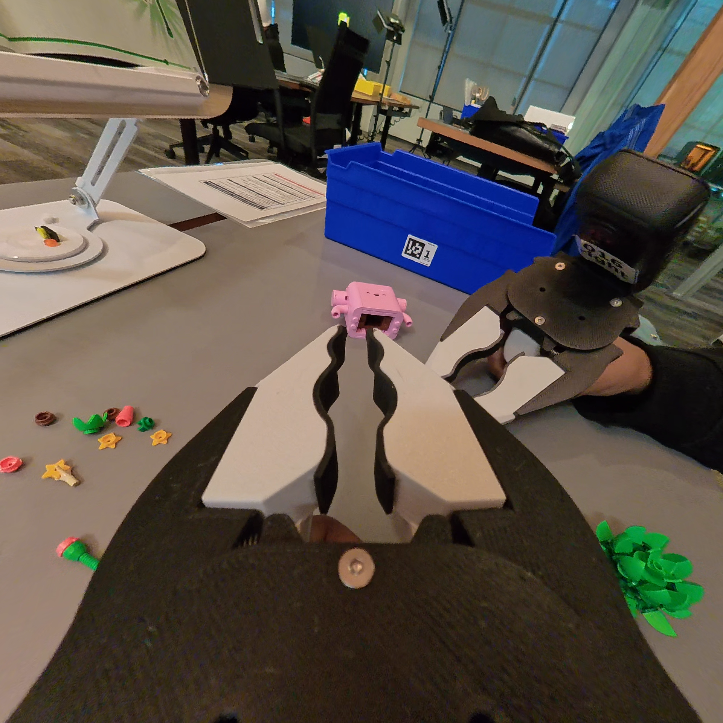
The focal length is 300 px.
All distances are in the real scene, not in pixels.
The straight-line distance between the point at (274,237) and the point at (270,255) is 5.1cm.
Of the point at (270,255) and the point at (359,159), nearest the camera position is the point at (270,255).
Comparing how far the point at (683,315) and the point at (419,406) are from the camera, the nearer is the point at (419,406).
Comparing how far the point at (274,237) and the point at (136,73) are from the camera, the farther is the point at (274,237).
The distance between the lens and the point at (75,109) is 17.7cm.
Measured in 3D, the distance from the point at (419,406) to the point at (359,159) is 47.8cm.
